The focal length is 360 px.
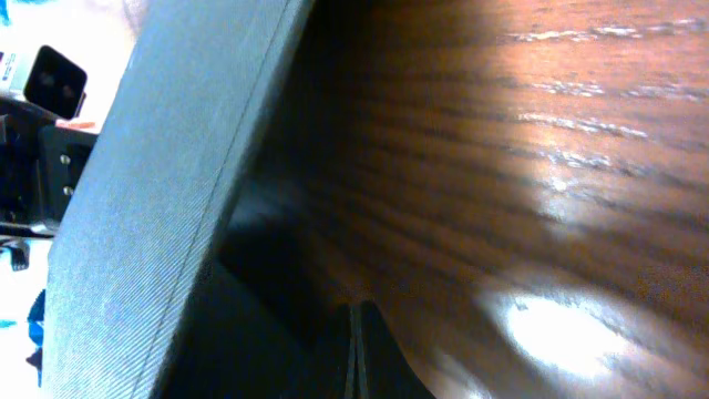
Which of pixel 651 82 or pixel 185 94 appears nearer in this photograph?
pixel 651 82

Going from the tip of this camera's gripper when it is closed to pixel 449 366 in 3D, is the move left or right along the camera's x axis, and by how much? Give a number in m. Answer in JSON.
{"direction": "right", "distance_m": 0.025}

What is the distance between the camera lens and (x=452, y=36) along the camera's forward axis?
7.4 cm

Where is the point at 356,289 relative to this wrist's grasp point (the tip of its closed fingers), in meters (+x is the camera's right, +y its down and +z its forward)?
(0.002, -0.006, 0.020)

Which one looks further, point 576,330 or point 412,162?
point 412,162

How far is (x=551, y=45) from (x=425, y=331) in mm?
70

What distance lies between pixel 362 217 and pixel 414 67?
4.4 cm

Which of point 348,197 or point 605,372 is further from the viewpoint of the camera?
point 348,197

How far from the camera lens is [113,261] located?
3.53 inches

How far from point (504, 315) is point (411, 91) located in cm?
5.4

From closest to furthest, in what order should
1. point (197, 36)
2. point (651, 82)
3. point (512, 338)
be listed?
point (651, 82) < point (512, 338) < point (197, 36)

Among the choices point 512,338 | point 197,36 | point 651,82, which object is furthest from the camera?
point 197,36

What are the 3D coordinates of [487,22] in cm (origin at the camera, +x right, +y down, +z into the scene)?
(2.6, -3.3, 6.8)

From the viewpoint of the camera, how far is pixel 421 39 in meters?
0.08

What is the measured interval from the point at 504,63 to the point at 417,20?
0.081 ft

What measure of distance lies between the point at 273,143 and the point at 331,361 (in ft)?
0.32

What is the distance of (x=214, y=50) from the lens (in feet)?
0.29

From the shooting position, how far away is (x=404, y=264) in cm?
9.5

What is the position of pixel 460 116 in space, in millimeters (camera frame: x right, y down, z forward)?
(23, -17, 76)

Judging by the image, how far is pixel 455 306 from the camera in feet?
0.28

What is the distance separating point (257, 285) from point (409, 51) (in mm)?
135

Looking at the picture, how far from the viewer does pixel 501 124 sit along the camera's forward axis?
6.9cm

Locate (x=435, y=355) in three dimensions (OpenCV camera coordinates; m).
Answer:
(0.022, 0.040, 0.091)

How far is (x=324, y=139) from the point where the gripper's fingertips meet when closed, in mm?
58

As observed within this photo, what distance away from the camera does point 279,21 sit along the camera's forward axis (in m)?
0.07

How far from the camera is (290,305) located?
152mm

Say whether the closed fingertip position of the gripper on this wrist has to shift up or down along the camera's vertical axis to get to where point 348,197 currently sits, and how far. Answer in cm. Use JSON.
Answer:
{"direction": "up", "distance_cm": 3.5}
